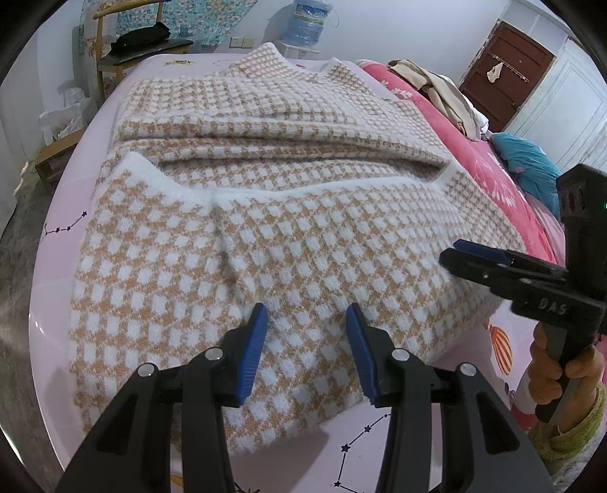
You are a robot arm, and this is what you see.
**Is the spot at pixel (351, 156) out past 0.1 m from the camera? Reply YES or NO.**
YES.

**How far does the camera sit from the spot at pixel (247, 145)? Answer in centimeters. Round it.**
Approximately 16 cm.

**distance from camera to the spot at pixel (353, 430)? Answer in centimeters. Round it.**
Approximately 10 cm.

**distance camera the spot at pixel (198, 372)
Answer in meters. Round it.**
Approximately 0.06 m.

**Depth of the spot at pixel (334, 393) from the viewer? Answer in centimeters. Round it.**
Approximately 9 cm.

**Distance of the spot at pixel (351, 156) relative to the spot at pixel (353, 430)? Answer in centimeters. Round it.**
Approximately 21 cm.

